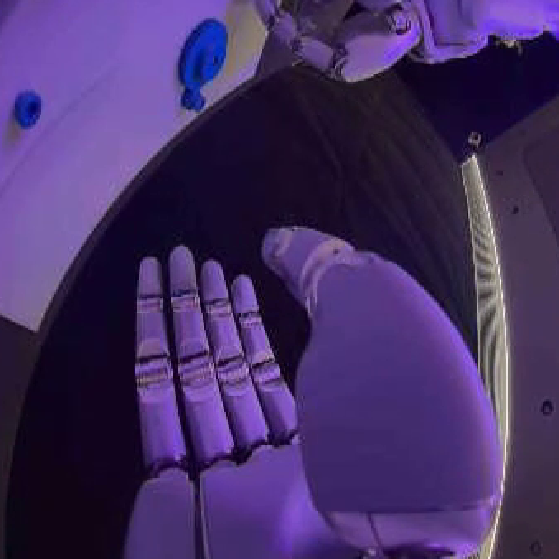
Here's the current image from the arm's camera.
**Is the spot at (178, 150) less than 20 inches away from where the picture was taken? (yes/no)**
Yes.

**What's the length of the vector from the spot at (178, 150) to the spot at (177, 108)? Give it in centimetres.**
Around 5.8 centimetres.

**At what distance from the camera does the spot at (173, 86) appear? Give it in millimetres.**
Around 181 millimetres.

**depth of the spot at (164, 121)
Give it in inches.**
Around 8.0 inches.

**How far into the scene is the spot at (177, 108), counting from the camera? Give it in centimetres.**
Around 20.8 centimetres.

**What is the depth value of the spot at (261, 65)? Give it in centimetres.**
Around 30.7 centimetres.

